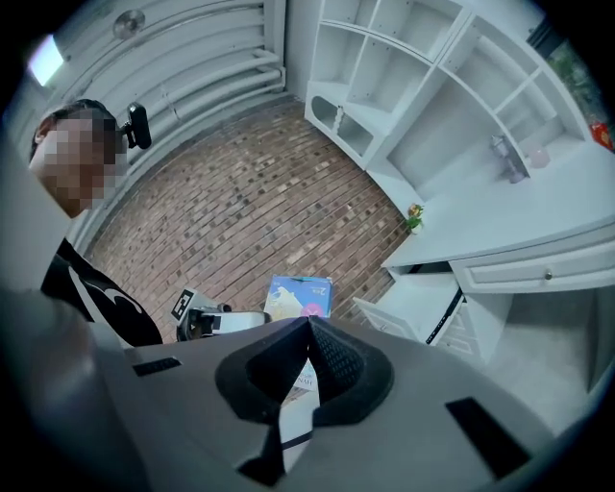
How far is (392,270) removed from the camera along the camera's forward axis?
2.398ft

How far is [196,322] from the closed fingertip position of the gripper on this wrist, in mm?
201

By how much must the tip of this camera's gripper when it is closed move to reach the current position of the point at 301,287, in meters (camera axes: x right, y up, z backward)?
(-0.003, -0.005, -0.086)

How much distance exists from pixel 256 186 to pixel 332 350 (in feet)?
3.250

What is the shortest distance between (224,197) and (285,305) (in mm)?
925

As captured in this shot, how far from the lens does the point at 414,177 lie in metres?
0.851

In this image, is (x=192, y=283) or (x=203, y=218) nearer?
(x=192, y=283)

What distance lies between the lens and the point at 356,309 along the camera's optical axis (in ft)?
2.625

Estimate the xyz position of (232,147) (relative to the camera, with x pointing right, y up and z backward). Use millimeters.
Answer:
(-598, 760, -935)

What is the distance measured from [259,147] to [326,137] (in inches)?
21.37

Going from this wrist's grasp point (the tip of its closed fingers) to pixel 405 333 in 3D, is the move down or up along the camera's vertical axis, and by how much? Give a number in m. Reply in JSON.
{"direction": "down", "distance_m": 0.228}

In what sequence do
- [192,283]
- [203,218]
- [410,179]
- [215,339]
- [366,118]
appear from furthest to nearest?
1. [410,179]
2. [203,218]
3. [192,283]
4. [366,118]
5. [215,339]

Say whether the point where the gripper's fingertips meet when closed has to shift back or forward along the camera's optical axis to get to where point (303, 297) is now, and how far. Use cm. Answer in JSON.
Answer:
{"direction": "forward", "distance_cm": 8.0}

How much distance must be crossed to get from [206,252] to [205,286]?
0.205 m

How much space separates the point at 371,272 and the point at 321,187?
63.6 centimetres

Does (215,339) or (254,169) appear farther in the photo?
(254,169)

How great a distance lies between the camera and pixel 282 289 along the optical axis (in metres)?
0.199

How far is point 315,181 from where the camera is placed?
3.086 feet

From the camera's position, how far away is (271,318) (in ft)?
0.581

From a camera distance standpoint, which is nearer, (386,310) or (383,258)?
(386,310)

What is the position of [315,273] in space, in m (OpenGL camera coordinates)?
(0.039, -0.163, -0.819)

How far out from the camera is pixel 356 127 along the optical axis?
0.699 metres

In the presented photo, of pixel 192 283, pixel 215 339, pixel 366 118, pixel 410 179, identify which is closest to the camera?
pixel 215 339

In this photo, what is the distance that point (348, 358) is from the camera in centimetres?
6.1

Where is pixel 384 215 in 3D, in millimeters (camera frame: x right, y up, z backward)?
(535, 205, -949)

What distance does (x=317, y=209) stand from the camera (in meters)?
0.898

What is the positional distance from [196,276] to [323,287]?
2.910 ft
